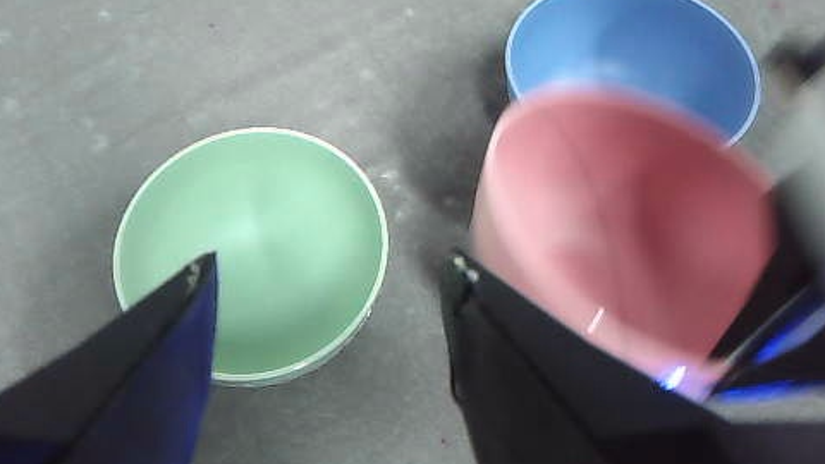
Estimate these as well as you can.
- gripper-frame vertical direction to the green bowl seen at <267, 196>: down
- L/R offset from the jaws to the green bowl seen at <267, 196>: left 1.6 in
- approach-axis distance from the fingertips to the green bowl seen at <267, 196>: 12.9 in
